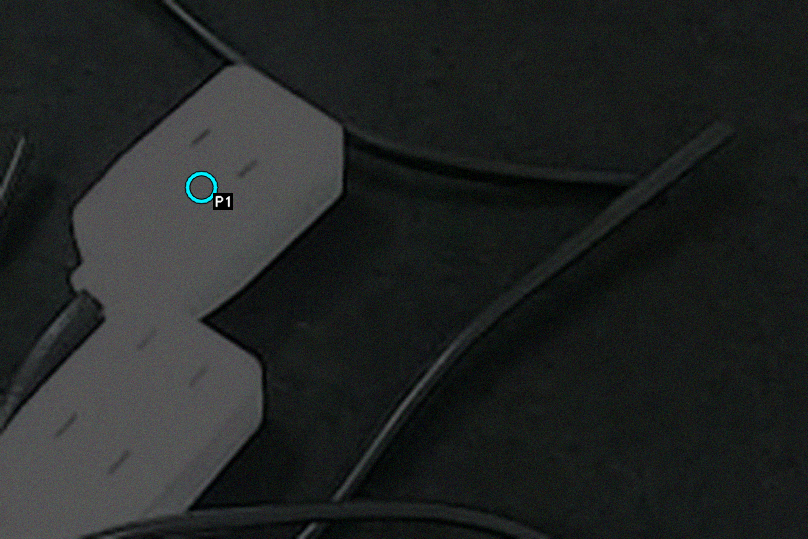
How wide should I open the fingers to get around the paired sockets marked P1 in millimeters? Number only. 33
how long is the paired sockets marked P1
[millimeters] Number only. 54
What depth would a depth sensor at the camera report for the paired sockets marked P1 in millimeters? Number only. 290
